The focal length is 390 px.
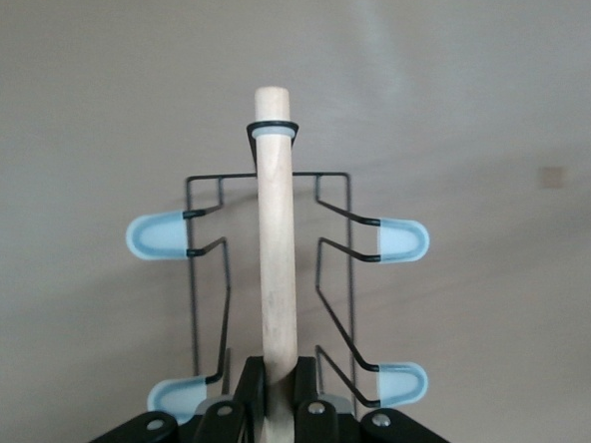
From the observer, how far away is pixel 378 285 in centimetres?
40.4

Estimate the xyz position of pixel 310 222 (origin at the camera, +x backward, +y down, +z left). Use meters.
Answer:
(-0.394, 0.002, -0.016)

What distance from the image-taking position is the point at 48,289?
0.378 metres

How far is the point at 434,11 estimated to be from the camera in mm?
388

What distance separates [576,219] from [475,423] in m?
0.257

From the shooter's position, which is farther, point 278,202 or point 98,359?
point 98,359

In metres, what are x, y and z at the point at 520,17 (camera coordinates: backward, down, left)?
(-0.395, -0.210, -0.232)

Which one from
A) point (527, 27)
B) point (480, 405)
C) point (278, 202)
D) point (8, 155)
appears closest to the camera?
point (278, 202)

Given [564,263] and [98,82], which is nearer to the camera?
[98,82]

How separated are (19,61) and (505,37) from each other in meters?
0.471

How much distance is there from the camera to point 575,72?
404 mm

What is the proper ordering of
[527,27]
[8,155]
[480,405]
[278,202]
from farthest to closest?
[480,405] > [527,27] > [8,155] > [278,202]

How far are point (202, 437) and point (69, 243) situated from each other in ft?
1.112

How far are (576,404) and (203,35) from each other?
1.894 feet

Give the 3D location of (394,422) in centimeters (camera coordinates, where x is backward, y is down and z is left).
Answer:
(-10.6, 5.7, -2.8)

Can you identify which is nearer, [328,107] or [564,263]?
[328,107]

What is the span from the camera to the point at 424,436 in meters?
0.100

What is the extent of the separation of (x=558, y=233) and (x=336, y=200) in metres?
0.253

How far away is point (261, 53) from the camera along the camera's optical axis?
37.7 centimetres

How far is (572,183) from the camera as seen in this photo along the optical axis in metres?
0.414

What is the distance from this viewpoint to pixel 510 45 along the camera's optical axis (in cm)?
39.6

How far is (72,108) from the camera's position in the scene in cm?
36.7

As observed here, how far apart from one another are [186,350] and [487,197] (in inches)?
13.98
